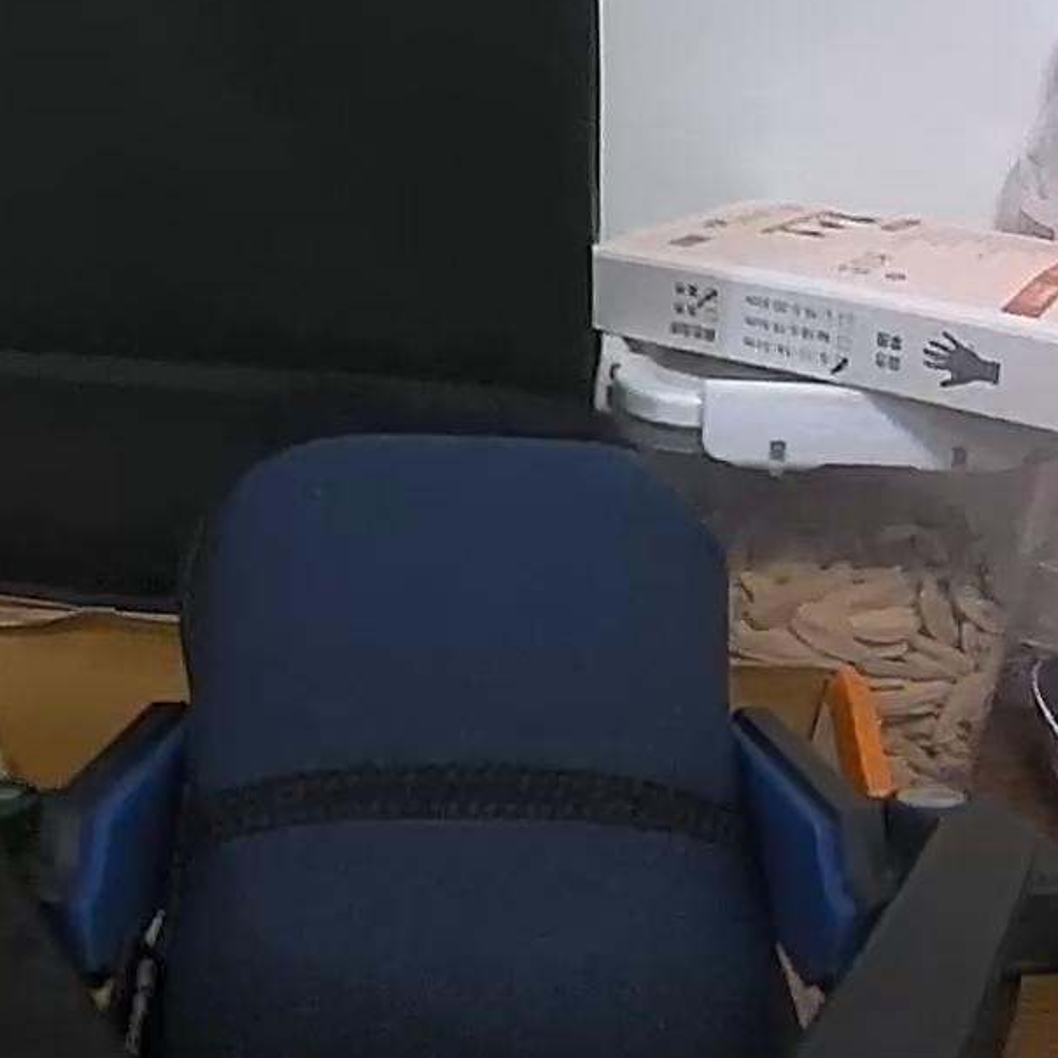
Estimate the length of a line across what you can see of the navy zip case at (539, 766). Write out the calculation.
Actual size ≈ 5.5 cm
Edges: (184, 766), (738, 766)
Apparent size = 738 - 184 = 554 px
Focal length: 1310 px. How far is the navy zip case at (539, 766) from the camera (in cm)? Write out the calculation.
Distance = focal length * actual size / apparent size = 1310 * 5.5 / 554 = 13.0 cm
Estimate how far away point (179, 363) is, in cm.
29.7
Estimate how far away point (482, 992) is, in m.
0.102
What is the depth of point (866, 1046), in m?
0.062
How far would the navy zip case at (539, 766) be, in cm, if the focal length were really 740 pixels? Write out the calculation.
Distance = focal length * actual size / apparent size = 740 * 5.5 / 554 = 7.3 cm
